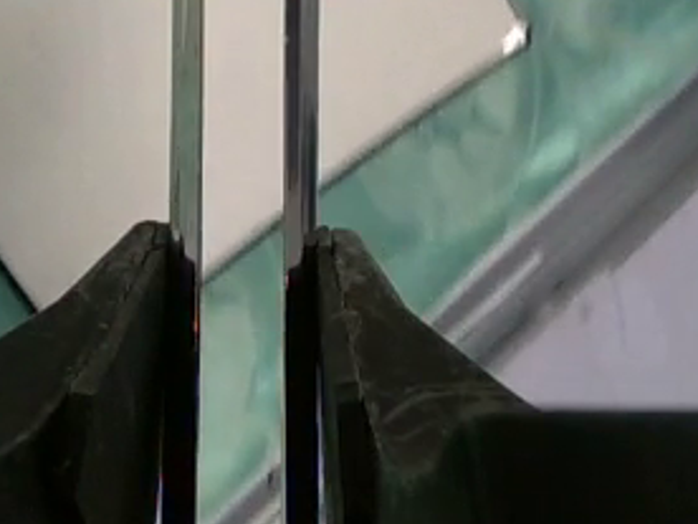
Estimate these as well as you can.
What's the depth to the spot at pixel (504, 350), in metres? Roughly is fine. 0.45 metres
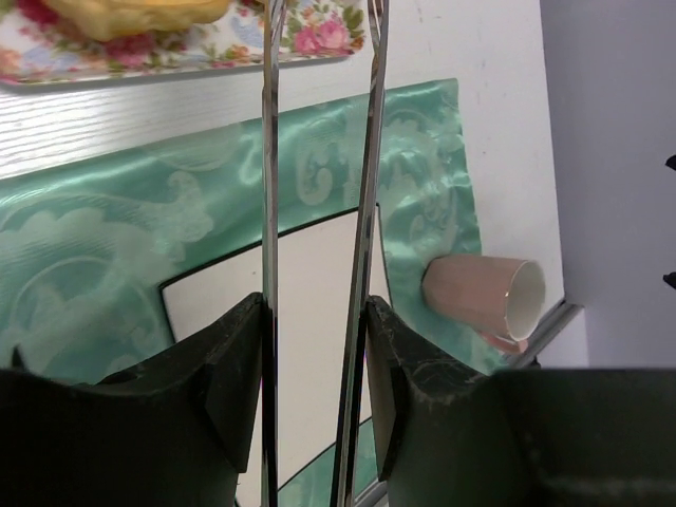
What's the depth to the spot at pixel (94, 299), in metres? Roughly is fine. 0.27 metres
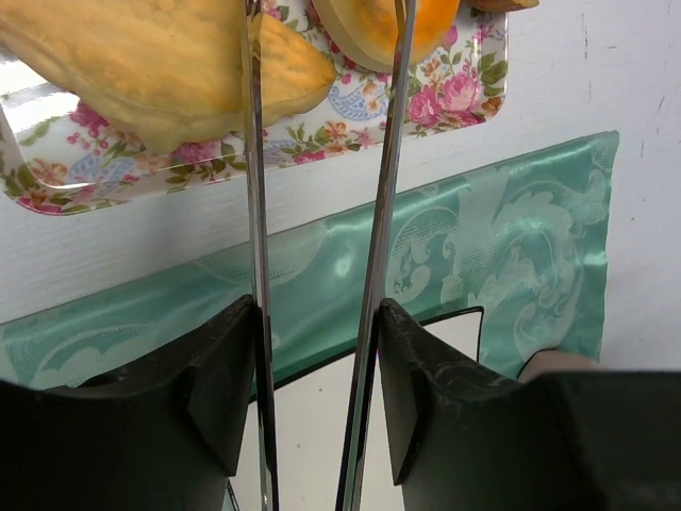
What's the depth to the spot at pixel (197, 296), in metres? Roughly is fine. 0.24 metres
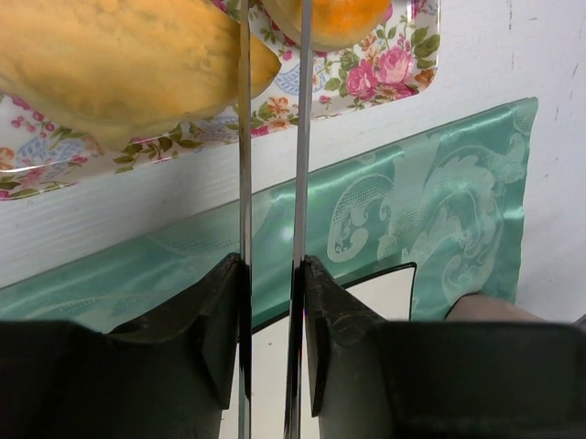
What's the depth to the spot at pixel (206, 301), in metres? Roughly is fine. 0.09 metres
